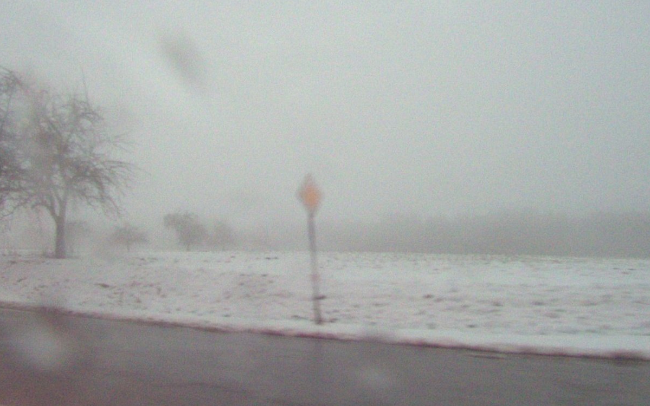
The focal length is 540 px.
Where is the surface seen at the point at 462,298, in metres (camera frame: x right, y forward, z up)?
(2.88, 11.55, -1.97)

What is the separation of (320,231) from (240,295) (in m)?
4.43

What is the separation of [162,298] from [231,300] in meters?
2.31

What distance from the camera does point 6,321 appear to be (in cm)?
1080

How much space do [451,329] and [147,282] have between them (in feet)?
29.6

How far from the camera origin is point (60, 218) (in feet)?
73.4

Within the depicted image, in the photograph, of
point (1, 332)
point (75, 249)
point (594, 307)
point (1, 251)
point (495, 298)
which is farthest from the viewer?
point (1, 251)

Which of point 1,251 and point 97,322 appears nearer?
point 97,322

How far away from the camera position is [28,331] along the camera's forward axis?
9.44 metres

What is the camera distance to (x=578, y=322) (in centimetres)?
1031

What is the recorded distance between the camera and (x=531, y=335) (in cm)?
1023

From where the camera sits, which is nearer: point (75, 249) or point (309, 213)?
point (309, 213)

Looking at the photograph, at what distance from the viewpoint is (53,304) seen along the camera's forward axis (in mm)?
15033

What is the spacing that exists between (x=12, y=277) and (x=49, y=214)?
356cm

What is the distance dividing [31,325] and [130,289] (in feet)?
17.0

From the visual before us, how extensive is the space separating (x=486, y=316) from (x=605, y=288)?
7.97ft

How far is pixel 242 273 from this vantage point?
15314 millimetres

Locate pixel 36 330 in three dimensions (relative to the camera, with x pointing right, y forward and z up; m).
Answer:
(-5.37, 9.57, -2.30)

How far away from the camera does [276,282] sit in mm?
13721

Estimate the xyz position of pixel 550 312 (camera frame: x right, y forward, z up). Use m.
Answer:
(4.34, 10.70, -2.06)

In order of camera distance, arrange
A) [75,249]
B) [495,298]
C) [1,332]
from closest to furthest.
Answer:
[1,332], [495,298], [75,249]

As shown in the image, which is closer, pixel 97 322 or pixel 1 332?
pixel 1 332

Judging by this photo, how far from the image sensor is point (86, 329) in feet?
32.1
